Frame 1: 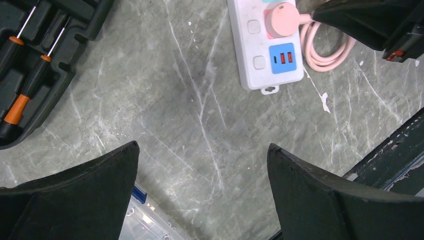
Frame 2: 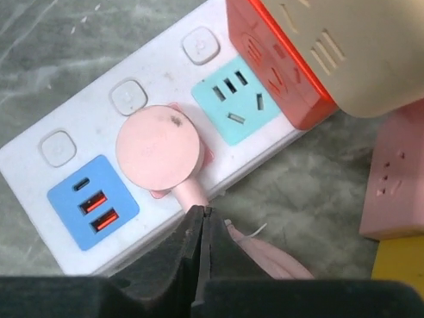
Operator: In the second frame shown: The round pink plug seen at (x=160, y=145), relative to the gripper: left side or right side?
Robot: left
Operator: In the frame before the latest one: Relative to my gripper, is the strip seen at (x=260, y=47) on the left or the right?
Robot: right
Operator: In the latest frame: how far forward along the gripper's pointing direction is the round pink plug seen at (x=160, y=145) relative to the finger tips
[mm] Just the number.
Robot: 25
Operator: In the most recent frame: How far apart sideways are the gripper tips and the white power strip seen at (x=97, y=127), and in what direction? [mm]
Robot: left by 51
